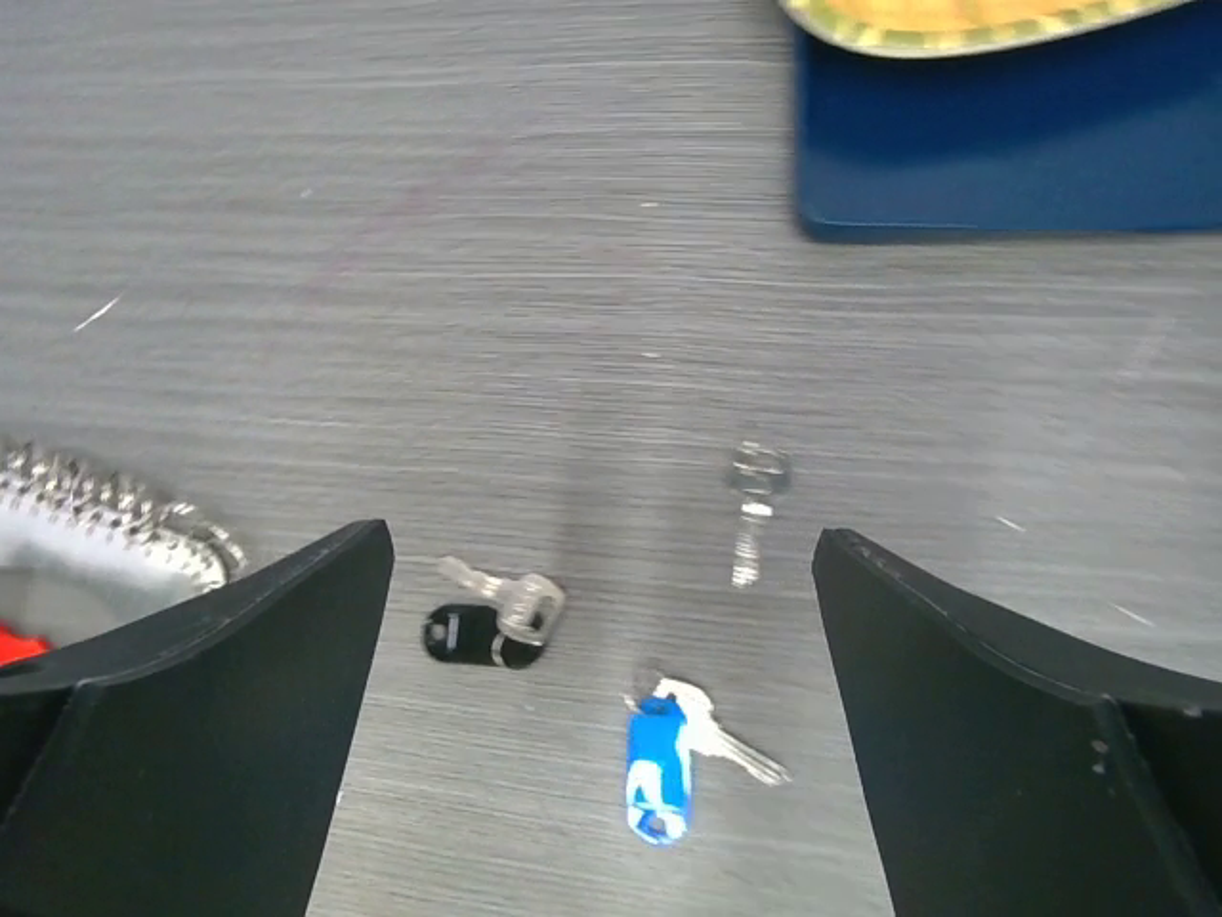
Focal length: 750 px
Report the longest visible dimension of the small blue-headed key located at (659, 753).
4.9 cm

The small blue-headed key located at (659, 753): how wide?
2.3 cm

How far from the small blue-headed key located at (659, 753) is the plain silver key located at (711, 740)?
1.9 cm

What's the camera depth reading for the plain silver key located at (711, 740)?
26.0 cm

